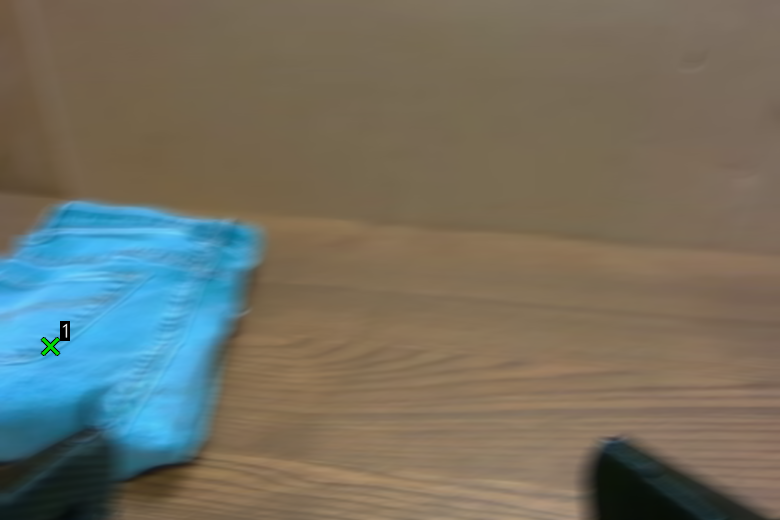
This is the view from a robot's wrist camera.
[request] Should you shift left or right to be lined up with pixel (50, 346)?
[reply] left
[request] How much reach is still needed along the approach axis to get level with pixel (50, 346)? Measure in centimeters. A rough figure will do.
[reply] 18 centimeters
